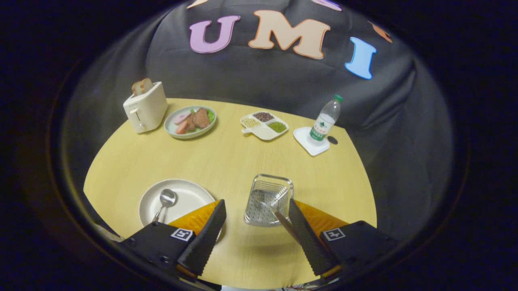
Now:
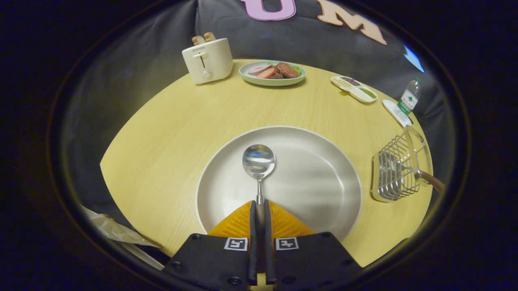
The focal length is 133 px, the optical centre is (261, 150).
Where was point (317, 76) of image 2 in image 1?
[232, 118]
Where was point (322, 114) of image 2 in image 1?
[215, 162]
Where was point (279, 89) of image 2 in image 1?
[190, 141]
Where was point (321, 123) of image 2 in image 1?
[211, 170]
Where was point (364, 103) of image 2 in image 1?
[265, 141]
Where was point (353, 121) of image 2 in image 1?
[243, 164]
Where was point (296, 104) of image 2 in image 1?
[198, 154]
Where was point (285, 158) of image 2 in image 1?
[179, 199]
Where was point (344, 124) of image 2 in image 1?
[232, 168]
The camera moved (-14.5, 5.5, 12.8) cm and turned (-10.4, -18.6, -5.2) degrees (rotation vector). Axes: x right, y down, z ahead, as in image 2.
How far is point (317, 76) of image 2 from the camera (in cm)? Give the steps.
Same point in image 1: (232, 118)
Lens distortion: too large to triangulate
Estimated depth ≈ 38.1 cm
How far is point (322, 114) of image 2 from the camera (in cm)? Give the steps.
Same point in image 1: (215, 162)
Lens distortion: too large to triangulate
Estimated depth ≈ 26.4 cm
